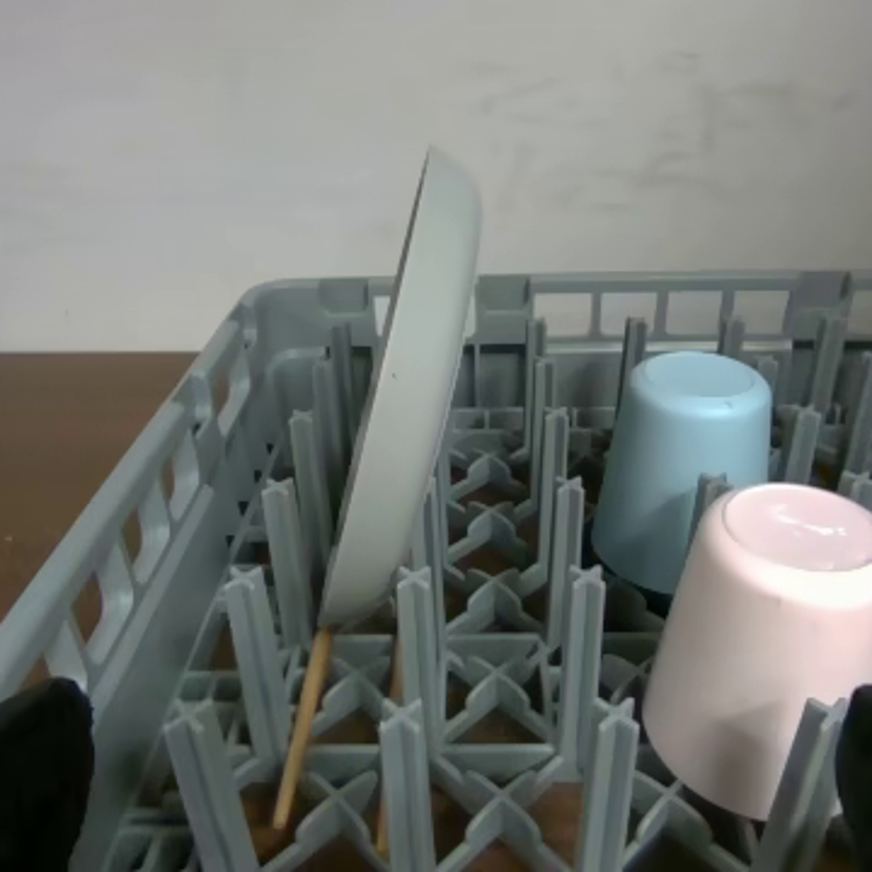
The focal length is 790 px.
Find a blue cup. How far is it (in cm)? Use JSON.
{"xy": [696, 412], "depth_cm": 29.9}
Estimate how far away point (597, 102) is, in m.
0.541
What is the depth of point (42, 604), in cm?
22.3
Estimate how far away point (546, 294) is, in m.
0.475
